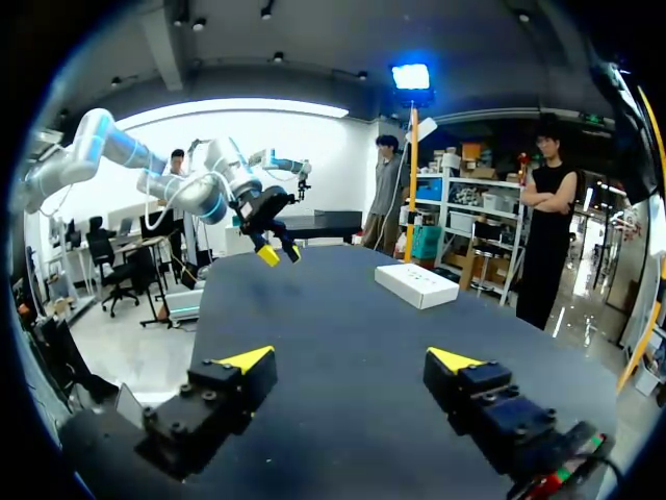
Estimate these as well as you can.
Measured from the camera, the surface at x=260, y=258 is 83 centimetres away.
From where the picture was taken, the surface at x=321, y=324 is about 42 centimetres away.
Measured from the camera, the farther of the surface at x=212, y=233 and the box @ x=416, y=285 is the surface at x=212, y=233.
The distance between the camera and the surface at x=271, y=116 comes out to 266 centimetres.
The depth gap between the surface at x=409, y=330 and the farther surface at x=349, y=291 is 17 centimetres.
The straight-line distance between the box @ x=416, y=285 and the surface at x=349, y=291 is 18 centimetres.
